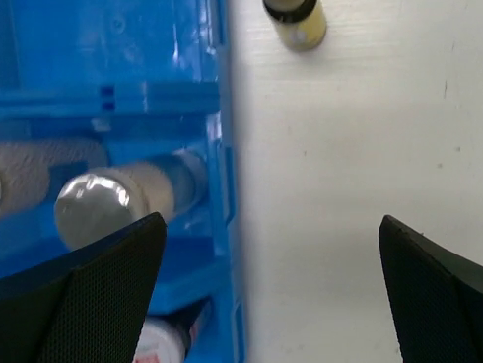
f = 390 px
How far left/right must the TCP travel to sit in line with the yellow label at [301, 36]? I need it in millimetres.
right by 16 millimetres
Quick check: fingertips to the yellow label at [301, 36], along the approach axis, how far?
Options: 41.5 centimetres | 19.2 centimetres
19.2 centimetres
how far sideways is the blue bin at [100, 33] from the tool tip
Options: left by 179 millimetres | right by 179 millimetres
left by 179 millimetres
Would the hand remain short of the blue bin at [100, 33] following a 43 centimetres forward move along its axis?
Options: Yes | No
No
